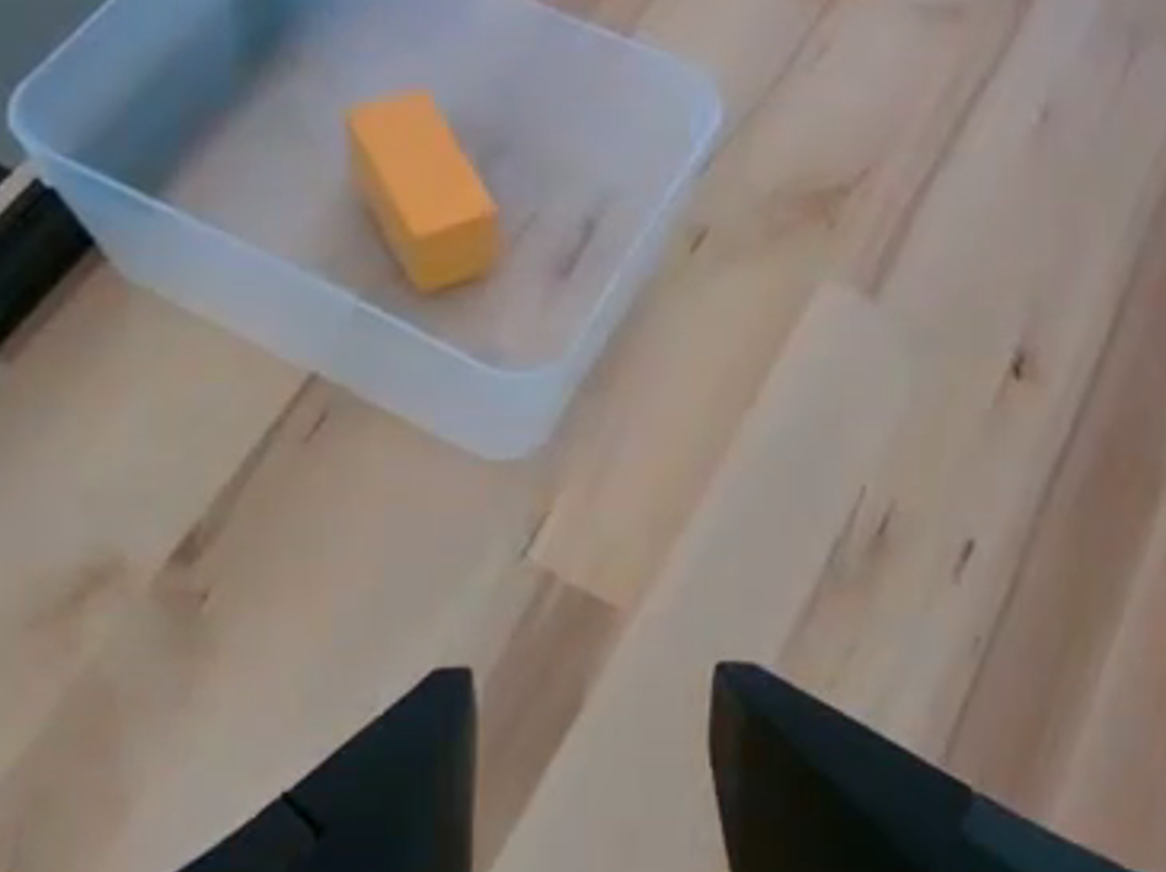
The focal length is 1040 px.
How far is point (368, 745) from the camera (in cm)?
8.5
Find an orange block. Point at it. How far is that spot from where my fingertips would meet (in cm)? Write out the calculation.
Where the fingertips would meet: at (591, 716), depth ≈ 11.0 cm
Orange block: at (432, 206), depth ≈ 33.6 cm
Ahead = object depth - fingertip depth = 33.6 - 11.0 = 22.6 cm
Right of the fingertips ≈ -3.0 cm
Down from the fingertips ≈ -12.6 cm
Distance = √(ahead² + right² + down²) = √(22.6² + (-3.0)² + (-12.6)²) = 26.0 cm
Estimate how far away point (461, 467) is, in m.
0.33
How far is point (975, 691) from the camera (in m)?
0.31
